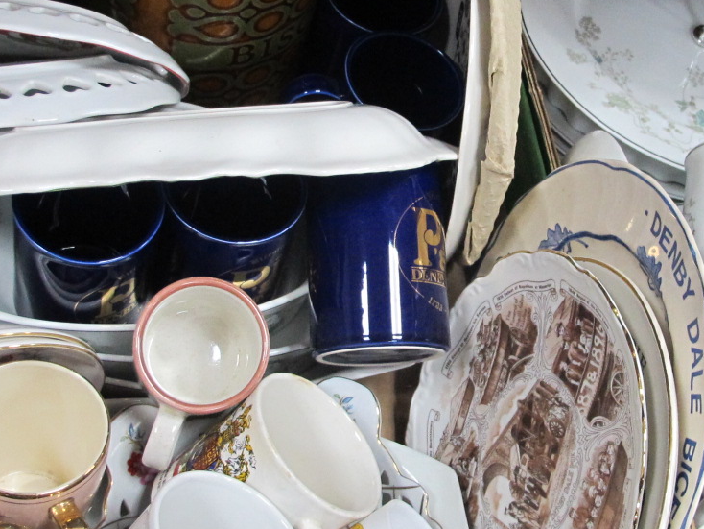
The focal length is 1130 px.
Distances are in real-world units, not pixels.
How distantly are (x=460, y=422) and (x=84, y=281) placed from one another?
0.29m

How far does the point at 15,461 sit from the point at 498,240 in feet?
1.25

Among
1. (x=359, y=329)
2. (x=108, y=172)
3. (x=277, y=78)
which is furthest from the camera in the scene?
(x=277, y=78)

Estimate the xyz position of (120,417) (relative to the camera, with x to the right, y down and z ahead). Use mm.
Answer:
(-147, 98, 742)

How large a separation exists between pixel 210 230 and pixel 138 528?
0.25 meters

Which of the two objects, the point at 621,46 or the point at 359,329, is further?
the point at 621,46

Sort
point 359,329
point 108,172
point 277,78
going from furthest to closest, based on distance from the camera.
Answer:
point 277,78, point 359,329, point 108,172

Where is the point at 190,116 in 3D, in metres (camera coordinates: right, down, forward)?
(-0.09, -0.08, 0.64)

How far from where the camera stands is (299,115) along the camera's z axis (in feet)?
2.15

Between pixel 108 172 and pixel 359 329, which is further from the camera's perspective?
pixel 359 329

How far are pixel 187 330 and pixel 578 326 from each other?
255 mm

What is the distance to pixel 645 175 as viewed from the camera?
70 cm

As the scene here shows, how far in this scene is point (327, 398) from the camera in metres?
0.73

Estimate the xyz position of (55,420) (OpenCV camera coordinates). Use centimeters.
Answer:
(-19, 10, 73)

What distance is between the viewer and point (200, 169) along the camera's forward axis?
61cm

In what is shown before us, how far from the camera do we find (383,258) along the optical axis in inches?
29.1

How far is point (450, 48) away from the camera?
91cm

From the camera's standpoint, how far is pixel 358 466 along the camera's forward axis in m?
0.71

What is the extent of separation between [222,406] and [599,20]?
1.60 ft

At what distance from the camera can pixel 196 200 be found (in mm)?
811

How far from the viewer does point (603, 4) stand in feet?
3.18

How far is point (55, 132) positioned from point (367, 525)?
0.96ft
